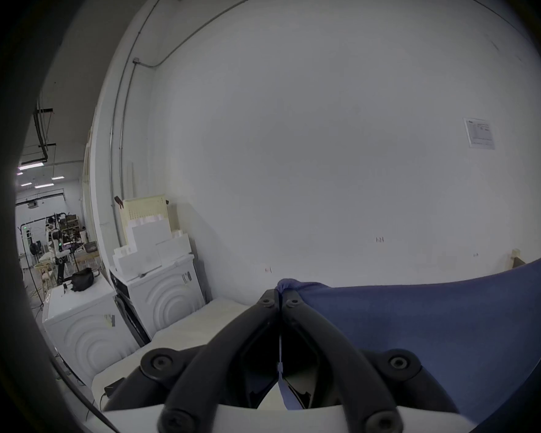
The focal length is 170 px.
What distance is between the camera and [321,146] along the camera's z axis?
780 millimetres

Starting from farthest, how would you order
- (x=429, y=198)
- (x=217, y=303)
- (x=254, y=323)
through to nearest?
(x=217, y=303) → (x=429, y=198) → (x=254, y=323)

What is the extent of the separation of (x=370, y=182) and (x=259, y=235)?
2.221 feet

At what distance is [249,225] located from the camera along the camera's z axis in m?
1.06

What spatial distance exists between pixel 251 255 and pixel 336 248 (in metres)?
0.53

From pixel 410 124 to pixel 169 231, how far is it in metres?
1.58

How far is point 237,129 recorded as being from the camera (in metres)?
0.98

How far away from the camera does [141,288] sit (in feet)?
2.67

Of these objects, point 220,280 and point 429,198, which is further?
point 220,280

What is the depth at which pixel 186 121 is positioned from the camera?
1.20 meters

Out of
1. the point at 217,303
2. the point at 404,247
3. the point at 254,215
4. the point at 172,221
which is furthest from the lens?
the point at 172,221

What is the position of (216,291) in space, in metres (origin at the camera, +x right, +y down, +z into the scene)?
(-0.461, 0.626, 1.338)

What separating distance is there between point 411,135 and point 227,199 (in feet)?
3.64

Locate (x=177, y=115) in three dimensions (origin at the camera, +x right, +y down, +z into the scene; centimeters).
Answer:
(-84.1, -89.4, 124.4)

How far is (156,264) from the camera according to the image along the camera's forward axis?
0.98 metres

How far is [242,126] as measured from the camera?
3.162 feet

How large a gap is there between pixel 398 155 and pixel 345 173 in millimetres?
275

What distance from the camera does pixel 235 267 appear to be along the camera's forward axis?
1180mm

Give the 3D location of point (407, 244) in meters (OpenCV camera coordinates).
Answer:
(0.658, 0.139, 0.654)

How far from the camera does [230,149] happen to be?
1032 mm

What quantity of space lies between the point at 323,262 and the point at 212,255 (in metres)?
0.83

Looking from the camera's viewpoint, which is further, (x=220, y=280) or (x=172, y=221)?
(x=172, y=221)
